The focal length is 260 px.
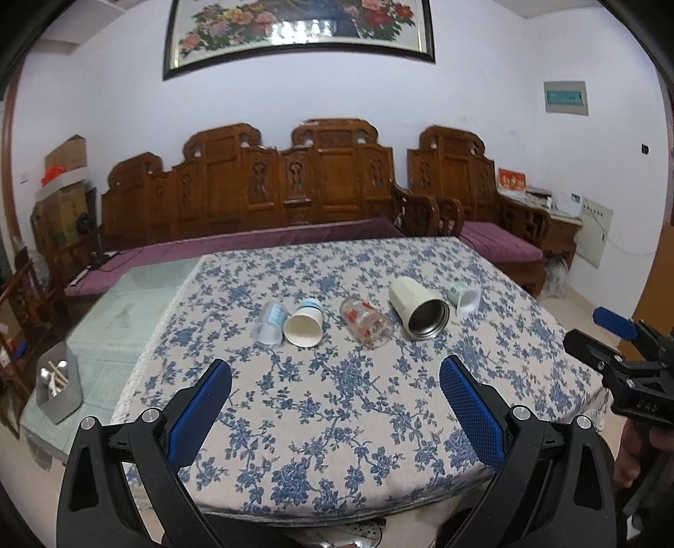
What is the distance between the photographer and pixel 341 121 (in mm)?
1336

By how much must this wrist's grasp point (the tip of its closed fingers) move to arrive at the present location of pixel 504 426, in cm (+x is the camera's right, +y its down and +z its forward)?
(5.4, 1.0, -6.9)

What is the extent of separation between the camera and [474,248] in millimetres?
1101

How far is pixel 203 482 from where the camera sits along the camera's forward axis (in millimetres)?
231

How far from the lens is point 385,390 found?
378 mm

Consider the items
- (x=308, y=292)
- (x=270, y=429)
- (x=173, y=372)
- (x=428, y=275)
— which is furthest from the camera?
(x=428, y=275)

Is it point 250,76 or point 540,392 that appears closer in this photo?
point 540,392

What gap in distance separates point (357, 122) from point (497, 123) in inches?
43.16

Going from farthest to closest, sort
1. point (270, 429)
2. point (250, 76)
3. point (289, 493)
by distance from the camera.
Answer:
point (250, 76) → point (270, 429) → point (289, 493)

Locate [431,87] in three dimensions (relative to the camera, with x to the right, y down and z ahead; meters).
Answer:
(0.631, -1.322, 1.260)

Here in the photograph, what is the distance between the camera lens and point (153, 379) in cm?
37.6

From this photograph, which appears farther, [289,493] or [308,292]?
[308,292]

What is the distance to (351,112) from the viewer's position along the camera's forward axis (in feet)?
4.35

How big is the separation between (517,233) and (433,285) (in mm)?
1205

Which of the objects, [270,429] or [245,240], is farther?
[245,240]

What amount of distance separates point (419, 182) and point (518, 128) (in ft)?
3.53

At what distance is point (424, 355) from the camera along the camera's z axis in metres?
0.44

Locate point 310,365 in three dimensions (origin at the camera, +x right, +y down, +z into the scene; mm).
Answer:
(-45, 135, 430)

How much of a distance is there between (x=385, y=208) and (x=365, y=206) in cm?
12.3

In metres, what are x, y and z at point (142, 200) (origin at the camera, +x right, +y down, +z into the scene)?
(-1.321, -0.587, 1.325)

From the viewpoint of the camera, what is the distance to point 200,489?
0.22m

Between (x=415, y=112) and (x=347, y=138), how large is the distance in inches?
19.70

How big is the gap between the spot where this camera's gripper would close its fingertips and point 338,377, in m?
0.30

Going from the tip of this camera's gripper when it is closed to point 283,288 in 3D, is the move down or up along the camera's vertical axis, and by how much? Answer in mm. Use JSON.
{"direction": "up", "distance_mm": 30}

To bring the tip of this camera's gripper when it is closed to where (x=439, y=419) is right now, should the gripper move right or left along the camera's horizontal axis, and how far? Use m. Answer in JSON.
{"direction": "right", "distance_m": 0.151}

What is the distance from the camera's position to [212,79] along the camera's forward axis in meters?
1.10

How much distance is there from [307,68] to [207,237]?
1.23m
